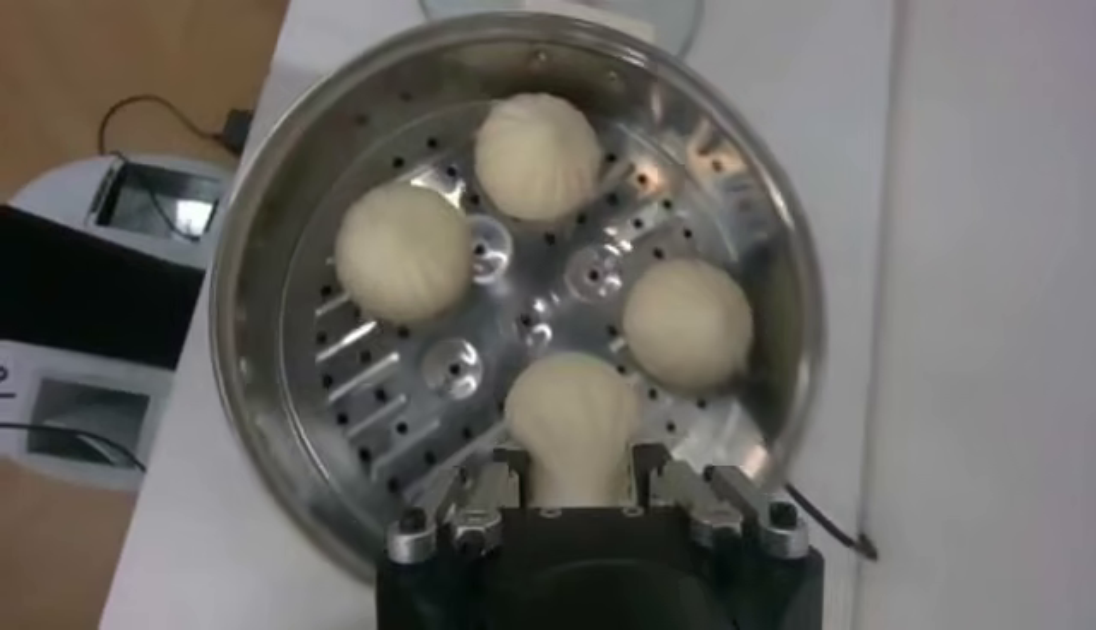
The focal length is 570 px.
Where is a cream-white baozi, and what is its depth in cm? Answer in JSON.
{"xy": [405, 235], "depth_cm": 29.7}
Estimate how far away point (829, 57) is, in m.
0.575
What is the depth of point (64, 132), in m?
1.227
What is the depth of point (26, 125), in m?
1.224
